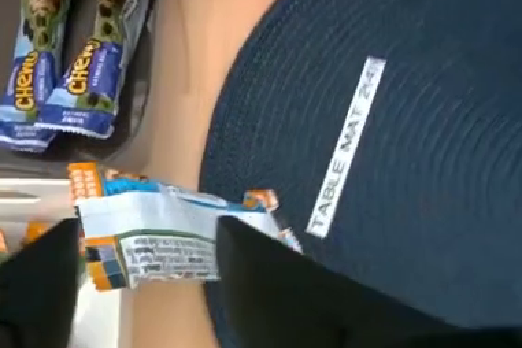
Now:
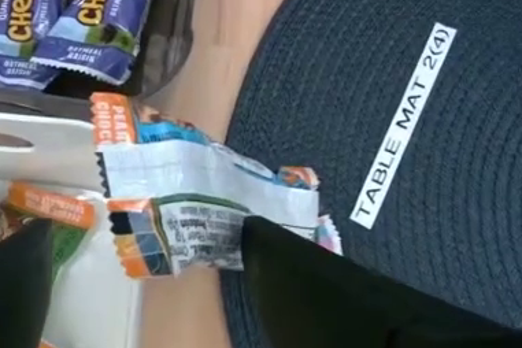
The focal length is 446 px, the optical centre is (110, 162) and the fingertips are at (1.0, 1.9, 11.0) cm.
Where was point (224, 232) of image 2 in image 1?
[170, 254]
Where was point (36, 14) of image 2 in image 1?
[36, 87]
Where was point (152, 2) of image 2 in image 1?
[129, 67]
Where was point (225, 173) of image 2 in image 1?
[174, 210]
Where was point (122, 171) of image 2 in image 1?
[93, 217]
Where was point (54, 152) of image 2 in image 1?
[53, 201]
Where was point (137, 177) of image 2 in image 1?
[104, 220]
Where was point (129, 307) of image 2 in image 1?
[114, 312]
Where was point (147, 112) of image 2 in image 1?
[110, 172]
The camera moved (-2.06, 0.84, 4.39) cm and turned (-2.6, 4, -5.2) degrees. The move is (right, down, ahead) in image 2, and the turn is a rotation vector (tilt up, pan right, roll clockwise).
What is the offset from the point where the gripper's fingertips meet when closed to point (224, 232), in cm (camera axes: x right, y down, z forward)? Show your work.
In image 1: (170, 254)
Lens distortion: small
With the camera's turn undone = (170, 254) rotated by (2.6, -4, 5.2) degrees = (131, 236)
Shift in x = 131 − 224 = -93 px
Pixels from centre = 131 − 110 = 21 px
Depth = (focal length × move right − pixels from centre × move ahead) ÷ shift = (446 × (-2.06) − 21 × 4.39) ÷ (-93) = (-918.76 − 92.19) ÷ (-93) = -1010.95 ÷ (-93) = 10.9 cm
Right of the camera = (x − centre x) × depth ÷ focal length = (224 − 110) × 10.9 ÷ 446 = 2.8 cm
Down from the camera = (y − centre y) × depth ÷ focal length = (232 − 162) × 10.9 ÷ 446 = 1.7 cm
Offset = (right, down, depth) − fingertips = (2.8, 1.7, 10.9) − (1.0, 1.9, 11.0) = (1.8, -0.2, -0.1) cm
Between the fingers? yes
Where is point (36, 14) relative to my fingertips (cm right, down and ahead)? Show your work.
In image 1: (36, 87)
Lens distortion: small
With the camera's turn undone = (36, 87) rotated by (2.6, -4, 5.2) degrees = (11, 57)
Shift in y = 57 − 14 = 43 px
Pixels from centre = 57 − 162 = -105 px
Depth = (focal length × move down − pixels from centre × move ahead) ÷ shift = (446 × 0.84 − (-105) × 4.39) ÷ 43 = (374.64 − (-460.95)) ÷ 43 = 835.59 ÷ 43 = 19.4 cm
Right of the camera = (x − centre x) × depth ÷ focal length = (36 − 110) × 19.4 ÷ 446 = -3.2 cm
Down from the camera = (y − centre y) × depth ÷ focal length = (14 − 162) × 19.4 ÷ 446 = -6.4 cm
Offset = (right, down, depth) − fingertips = (-3.2, -6.4, 19.4) − (1.0, 1.9, 11.0) = (-4.2, -8.3, 8.4) cm
Between the fingers? no
